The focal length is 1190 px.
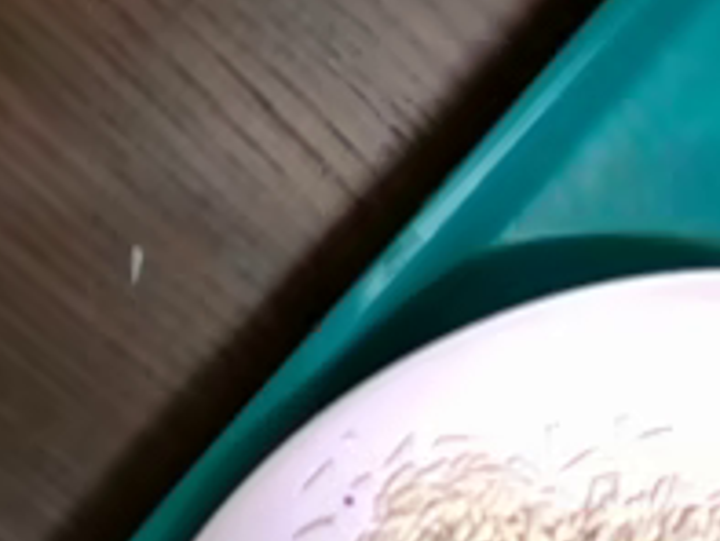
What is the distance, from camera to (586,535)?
202 mm

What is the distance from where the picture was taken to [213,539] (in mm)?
180

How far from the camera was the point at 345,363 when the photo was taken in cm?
19.1

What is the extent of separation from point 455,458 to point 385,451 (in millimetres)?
12

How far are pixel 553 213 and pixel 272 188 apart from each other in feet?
0.147

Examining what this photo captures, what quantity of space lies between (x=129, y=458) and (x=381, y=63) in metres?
0.075

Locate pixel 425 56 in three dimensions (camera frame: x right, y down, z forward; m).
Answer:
(0.009, -0.033, 0.195)

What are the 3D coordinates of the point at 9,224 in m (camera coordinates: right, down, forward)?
(-0.055, -0.008, 0.183)

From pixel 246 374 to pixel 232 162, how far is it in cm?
3.5

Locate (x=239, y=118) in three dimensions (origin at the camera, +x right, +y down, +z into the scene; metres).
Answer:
(-0.019, -0.024, 0.190)

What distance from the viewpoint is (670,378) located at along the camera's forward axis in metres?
0.200

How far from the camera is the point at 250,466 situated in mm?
188

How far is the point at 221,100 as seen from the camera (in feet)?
0.618

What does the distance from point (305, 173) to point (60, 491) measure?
0.216ft

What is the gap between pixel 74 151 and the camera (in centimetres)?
18.4

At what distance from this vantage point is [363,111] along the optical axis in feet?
0.638

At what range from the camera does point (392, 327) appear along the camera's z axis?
19.4cm

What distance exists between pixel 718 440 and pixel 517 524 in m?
0.034
